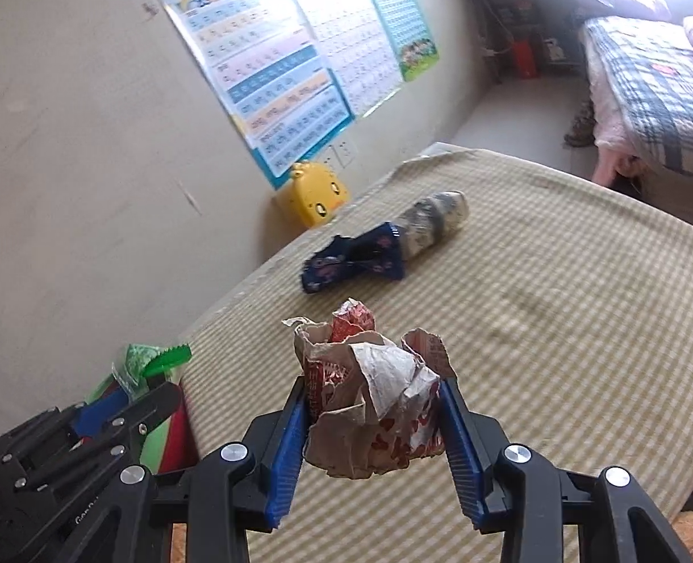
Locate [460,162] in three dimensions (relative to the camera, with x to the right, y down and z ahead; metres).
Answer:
(0.165, -0.177, 0.474)

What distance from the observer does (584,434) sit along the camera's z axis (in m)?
0.181

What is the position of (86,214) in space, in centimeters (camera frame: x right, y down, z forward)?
(-48.3, -13.0, 50.7)

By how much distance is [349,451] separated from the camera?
97 mm

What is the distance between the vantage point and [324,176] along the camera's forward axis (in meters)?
0.881

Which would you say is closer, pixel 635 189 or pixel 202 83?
pixel 635 189

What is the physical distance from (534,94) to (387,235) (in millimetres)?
1987

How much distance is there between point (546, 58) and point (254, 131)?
2150 mm

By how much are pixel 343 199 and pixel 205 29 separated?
586 mm

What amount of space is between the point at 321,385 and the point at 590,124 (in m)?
1.596

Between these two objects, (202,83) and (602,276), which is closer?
(602,276)

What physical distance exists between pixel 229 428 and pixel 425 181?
40.5 cm

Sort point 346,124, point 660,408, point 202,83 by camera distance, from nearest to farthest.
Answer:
point 660,408, point 202,83, point 346,124

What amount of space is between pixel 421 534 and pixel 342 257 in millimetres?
282

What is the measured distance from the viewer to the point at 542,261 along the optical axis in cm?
29.9

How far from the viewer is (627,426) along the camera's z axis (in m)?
0.166

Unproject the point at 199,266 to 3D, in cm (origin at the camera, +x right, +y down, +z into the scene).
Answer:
(-32.3, -3.5, 71.7)

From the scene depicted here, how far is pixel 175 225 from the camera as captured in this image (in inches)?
26.03

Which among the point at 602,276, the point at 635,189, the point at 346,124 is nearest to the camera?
the point at 602,276

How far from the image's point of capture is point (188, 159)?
65.9 cm

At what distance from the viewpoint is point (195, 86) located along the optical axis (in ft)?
2.056

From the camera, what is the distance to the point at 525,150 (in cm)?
127.5
